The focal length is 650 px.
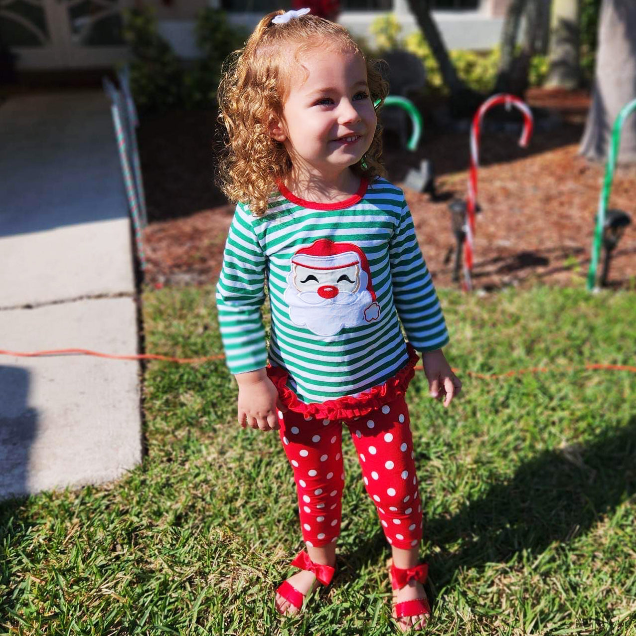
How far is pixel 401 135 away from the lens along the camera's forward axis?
741 cm

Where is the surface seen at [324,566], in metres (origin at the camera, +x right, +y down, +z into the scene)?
(0.02, 0.86, 2.24)

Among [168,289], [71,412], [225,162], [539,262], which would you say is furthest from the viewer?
[539,262]

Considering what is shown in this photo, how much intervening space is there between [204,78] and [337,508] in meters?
8.30

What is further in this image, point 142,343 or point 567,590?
point 142,343

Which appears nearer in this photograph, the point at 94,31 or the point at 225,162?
the point at 225,162

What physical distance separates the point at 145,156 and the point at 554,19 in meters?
7.58

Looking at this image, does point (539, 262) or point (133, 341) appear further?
point (539, 262)

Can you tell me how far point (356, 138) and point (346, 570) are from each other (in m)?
1.55

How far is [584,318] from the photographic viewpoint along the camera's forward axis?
163 inches

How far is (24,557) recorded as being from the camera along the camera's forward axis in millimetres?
2271

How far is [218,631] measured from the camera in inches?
81.8

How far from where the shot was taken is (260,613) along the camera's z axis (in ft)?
7.09

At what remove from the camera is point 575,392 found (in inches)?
133

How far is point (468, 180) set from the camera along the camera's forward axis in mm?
6754

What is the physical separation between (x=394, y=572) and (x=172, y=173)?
563 cm

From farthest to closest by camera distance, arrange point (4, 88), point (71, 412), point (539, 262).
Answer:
1. point (4, 88)
2. point (539, 262)
3. point (71, 412)

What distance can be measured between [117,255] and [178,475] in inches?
96.4

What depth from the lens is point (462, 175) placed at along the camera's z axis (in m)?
6.93

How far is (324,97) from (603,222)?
333 centimetres

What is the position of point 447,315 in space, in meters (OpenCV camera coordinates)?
(0.83, -0.01, 4.15)

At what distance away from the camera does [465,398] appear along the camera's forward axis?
332 cm

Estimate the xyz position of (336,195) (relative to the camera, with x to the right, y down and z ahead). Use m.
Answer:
(0.05, -0.33, 1.76)
